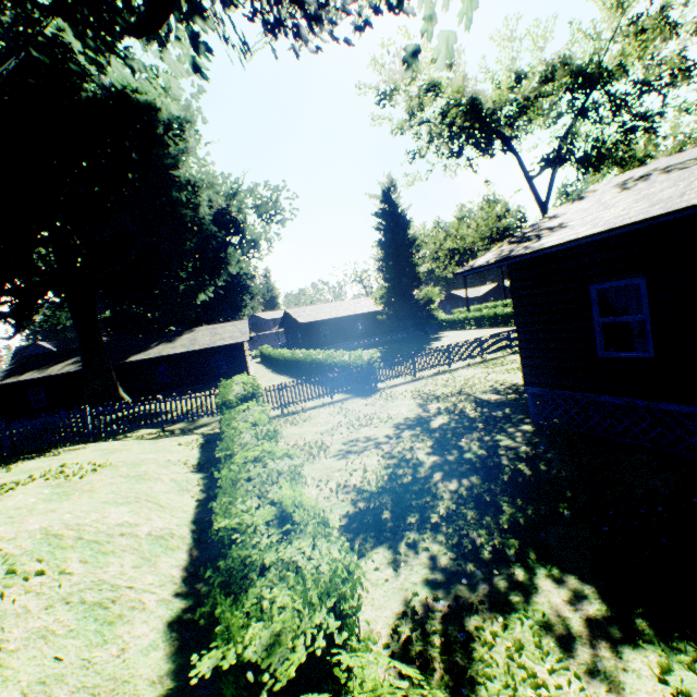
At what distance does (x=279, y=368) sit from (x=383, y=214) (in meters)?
22.9

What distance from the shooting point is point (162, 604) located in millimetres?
4852

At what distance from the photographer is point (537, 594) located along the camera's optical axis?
427 centimetres

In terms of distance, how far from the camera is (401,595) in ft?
15.1

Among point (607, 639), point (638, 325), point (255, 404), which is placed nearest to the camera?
point (607, 639)

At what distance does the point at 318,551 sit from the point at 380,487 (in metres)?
4.88

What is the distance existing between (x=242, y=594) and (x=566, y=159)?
77.9 ft

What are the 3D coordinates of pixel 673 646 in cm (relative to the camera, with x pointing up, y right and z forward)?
(-289, 316, 339)

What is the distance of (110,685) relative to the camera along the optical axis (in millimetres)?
3842

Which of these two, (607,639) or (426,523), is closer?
(607,639)

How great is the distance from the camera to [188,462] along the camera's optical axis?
33.2 feet

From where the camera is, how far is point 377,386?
1828 centimetres

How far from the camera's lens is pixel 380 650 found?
3828 mm

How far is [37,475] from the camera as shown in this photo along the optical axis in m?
8.28

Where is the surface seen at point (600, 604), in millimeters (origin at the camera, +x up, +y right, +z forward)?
(-2932, 2882, 3984)

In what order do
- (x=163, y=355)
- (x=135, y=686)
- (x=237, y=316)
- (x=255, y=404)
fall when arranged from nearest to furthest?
(x=135, y=686) < (x=255, y=404) < (x=163, y=355) < (x=237, y=316)

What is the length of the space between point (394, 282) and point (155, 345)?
27.0m

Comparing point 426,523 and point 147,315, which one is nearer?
point 426,523

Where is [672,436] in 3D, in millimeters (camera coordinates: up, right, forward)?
(-1726, 6377, 6859)

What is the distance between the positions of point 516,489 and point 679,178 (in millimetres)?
6825

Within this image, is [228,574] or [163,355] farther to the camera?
[163,355]

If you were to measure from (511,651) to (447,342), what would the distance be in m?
32.0

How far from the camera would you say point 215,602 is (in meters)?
2.67
